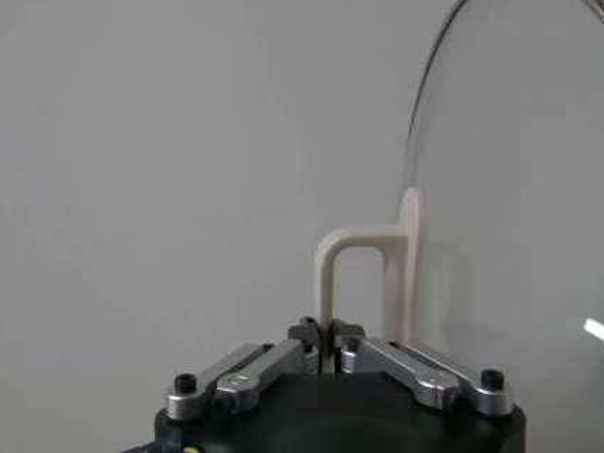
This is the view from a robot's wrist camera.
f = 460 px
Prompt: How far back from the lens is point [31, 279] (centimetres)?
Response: Depth: 58.6 centimetres.

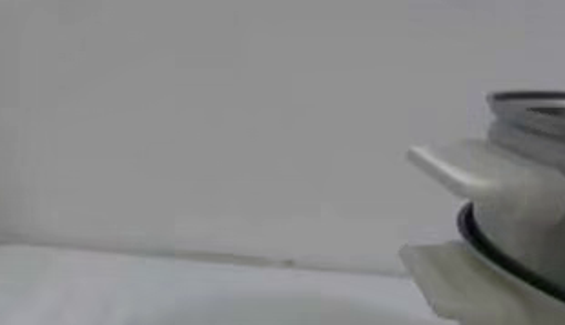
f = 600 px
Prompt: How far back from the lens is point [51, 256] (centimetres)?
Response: Depth: 60.4 centimetres.

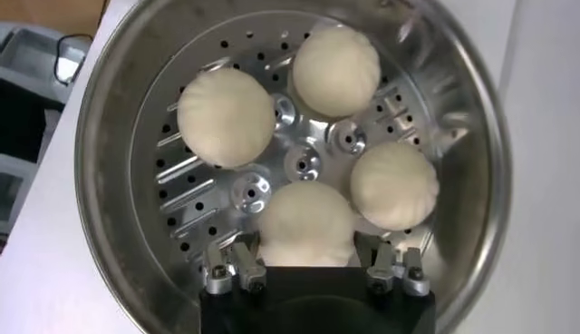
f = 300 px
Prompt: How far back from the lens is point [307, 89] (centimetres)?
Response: Depth: 24.0 centimetres.

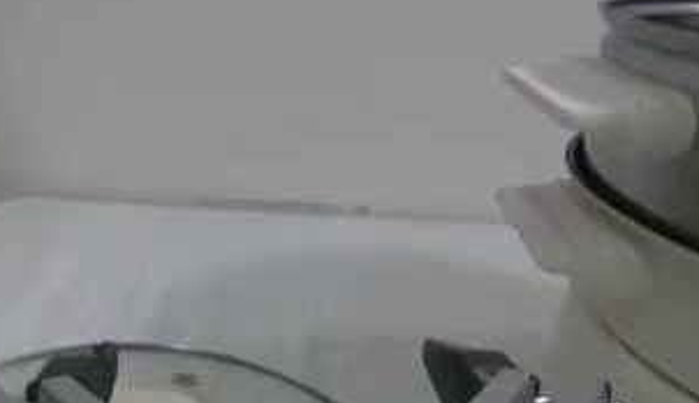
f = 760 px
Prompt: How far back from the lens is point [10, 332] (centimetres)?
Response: Depth: 45.6 centimetres.

